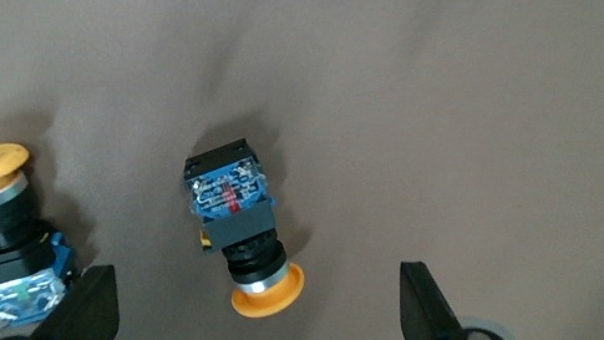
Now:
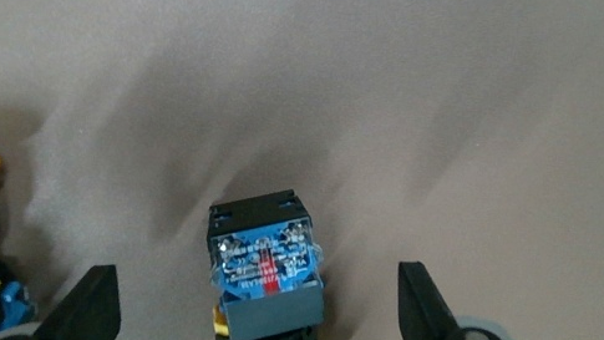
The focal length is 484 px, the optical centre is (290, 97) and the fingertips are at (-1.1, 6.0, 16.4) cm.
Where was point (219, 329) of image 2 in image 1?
[204, 242]
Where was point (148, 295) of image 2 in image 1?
[154, 229]
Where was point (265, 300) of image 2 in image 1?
[232, 218]
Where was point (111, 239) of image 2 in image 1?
[119, 194]
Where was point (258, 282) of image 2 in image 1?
[224, 206]
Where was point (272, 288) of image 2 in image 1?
[235, 209]
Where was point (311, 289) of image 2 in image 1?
[264, 206]
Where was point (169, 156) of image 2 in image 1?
[149, 130]
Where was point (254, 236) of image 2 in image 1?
[216, 175]
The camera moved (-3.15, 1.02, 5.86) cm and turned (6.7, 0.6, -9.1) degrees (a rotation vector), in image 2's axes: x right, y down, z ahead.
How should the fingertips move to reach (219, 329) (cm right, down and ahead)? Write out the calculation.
Match in image 1: (204, 242)
Lens distortion: small
Corrected for the turn = (204, 242) rotated by (-6.7, -0.6, 9.1) degrees = (168, 290)
Parallax in x = 168 − 219 = -51 px
Pixels from centre = 168 − 290 = -122 px
Depth = (focal length × move right − pixels from centre × move ahead) / parallax = (484 × (-3.15) − (-122) × 5.86) / (-51) = (-1524.6 − (-714.92)) / (-51) = -809.68 / (-51) = 15.9 cm
Right of the camera = (x − centre x) × depth / focal length = (219 − 290) × 15.9 / 484 = -2.3 cm
Down from the camera = (y − centre y) × depth / focal length = (329 − 97) × 15.9 / 484 = 7.6 cm
From the fingertips = (right, down, depth) − fingertips = (-2.3, 7.6, 15.9) − (-1.1, 6.0, 16.4) = (-1.2, 1.6, -0.5) cm
Between the fingers? maybe
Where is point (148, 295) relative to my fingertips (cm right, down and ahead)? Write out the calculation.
Match in image 1: (154, 229)
Lens distortion: small
Corrected for the turn = (154, 229) rotated by (-6.7, -0.6, 9.1) degrees = (119, 267)
Parallax in x = 119 − 148 = -29 px
Pixels from centre = 119 − 290 = -171 px
Depth = (focal length × move right − pixels from centre × move ahead) / parallax = (484 × (-3.15) − (-171) × 5.86) / (-29) = (-1524.6 − (-1002.06)) / (-29) = -522.54 / (-29) = 18.0 cm
Right of the camera = (x − centre x) × depth / focal length = (148 − 290) × 18.0 / 484 = -5.3 cm
Down from the camera = (y − centre y) × depth / focal length = (295 − 97) × 18.0 / 484 = 7.4 cm
From the fingertips = (right, down, depth) − fingertips = (-5.3, 7.4, 18.0) − (-1.1, 6.0, 16.4) = (-4.2, 1.4, 1.6) cm
Between the fingers? maybe
